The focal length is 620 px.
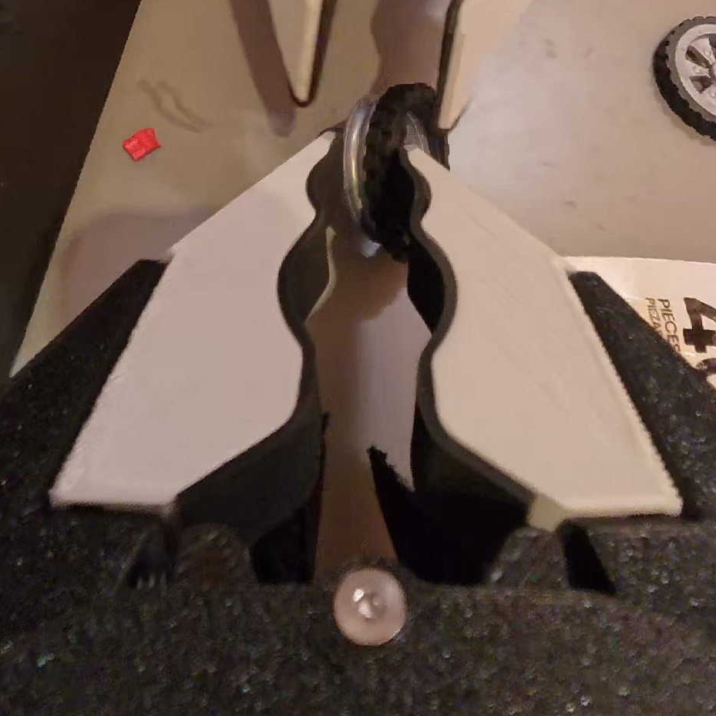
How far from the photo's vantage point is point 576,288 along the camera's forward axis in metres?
0.090

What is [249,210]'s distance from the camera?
105mm

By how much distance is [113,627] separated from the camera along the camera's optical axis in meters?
0.057

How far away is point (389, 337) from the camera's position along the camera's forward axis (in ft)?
0.558

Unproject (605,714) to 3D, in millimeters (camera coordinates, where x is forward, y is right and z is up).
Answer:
(53, 18, -25)

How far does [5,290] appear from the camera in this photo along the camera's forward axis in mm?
145

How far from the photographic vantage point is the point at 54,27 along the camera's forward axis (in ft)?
0.478

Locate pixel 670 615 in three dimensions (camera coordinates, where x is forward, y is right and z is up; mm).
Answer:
(61, 28, -21)

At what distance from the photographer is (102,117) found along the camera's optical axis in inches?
6.41

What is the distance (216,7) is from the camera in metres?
0.171

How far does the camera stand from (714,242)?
0.628ft
